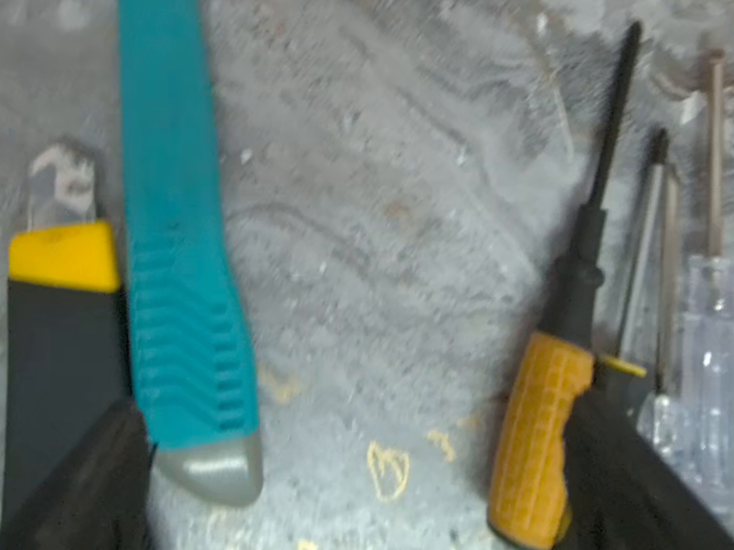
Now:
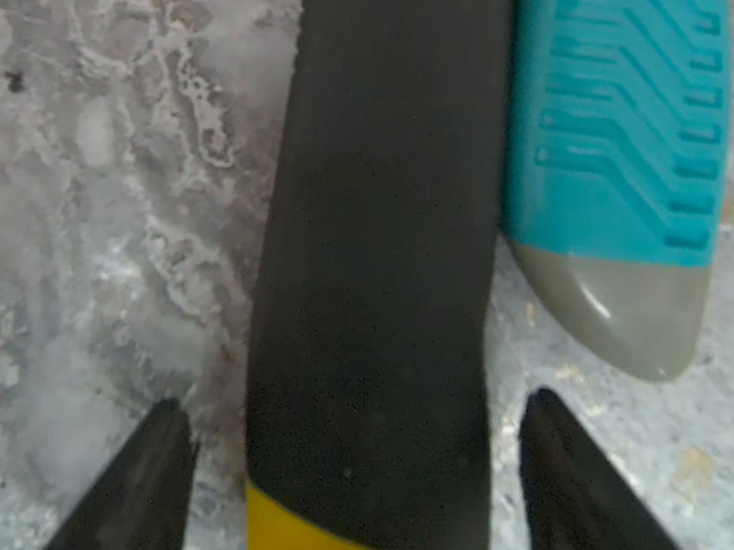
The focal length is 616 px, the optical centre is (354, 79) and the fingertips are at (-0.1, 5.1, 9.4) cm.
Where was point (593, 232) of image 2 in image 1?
[179, 435]
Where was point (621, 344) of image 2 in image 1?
[214, 493]
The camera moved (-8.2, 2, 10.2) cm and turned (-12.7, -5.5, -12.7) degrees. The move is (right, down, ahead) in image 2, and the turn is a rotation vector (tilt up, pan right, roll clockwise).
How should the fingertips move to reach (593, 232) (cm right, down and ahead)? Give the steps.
Same point in image 1: (179, 435)
Lens distortion: small
With the camera's turn undone = (179, 435) rotated by (12.7, 5.5, 12.7) degrees = (202, 231)
Disparity in x = 202 - 593 = -391 px
Pixels from centre = 202 - 354 = -152 px
Depth = (focal length * move right - pixels from centre * move ahead) / disparity = (616 * (-8.2) - (-152) * 10.2) / (-391) = (-5051.2 - (-1550.4)) / (-391) = -3500.8 / (-391) = 9.0 cm
Right of the camera = (x - centre x) * depth / focal length = (593 - 354) * 9.0 / 616 = 3.5 cm
Down from the camera = (y - centre y) * depth / focal length = (232 - 79) * 9.0 / 616 = 2.2 cm
Offset = (right, down, depth) - fingertips = (3.5, 2.2, 9.0) - (-0.1, 5.1, 9.4) = (3.6, -2.9, -0.4) cm
Between the fingers? no
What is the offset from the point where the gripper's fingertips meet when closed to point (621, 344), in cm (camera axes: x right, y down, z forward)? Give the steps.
Same point in image 1: (214, 493)
Lens distortion: small
With the camera's turn undone = (214, 493) rotated by (12.7, 5.5, 12.7) degrees = (224, 284)
Disparity in x = 224 - 621 = -397 px
Pixels from centre = 224 - 354 = -130 px
Depth = (focal length * move right - pixels from centre * move ahead) / disparity = (616 * (-8.2) - (-130) * 10.2) / (-397) = (-5051.2 - (-1326)) / (-397) = -3725.2 / (-397) = 9.4 cm
Right of the camera ≈ 4.1 cm
Down from the camera ≈ 3.8 cm
Offset = (right, down, depth) - fingertips = (4.1, 3.8, 9.4) - (-0.1, 5.1, 9.4) = (4.2, -1.3, 0.0) cm
Between the fingers? maybe
